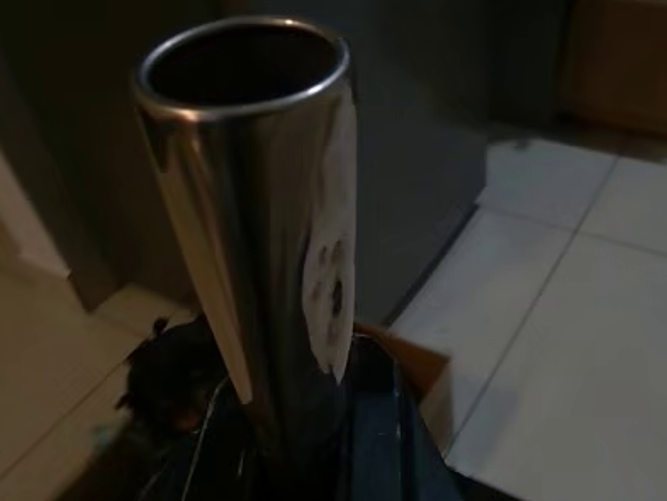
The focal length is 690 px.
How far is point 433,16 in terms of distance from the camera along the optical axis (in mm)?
921

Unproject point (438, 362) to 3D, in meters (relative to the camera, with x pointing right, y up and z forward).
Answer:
(0.124, -0.130, 0.789)

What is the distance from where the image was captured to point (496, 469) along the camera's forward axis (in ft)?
2.799

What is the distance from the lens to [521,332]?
1.019 meters

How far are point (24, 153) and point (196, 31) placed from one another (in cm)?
108.1

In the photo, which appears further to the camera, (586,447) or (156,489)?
(586,447)

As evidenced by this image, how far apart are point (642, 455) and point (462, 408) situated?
9.36 inches

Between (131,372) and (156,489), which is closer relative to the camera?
(156,489)

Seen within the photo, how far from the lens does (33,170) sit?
1069mm

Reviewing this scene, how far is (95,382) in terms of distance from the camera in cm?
109.8

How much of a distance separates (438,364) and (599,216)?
567 mm

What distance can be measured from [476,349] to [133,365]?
1.632 feet

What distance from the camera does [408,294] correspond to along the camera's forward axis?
3.631ft

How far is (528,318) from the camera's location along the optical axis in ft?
3.406

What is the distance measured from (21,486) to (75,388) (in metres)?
0.169

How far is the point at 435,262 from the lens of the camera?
1166 millimetres

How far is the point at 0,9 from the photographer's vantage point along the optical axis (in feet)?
3.035

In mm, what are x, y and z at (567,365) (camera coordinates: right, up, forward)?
(337, -165, 955)

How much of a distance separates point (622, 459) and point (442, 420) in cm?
23.9

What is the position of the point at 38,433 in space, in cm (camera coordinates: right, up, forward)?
(-43.8, -27.3, 103.9)
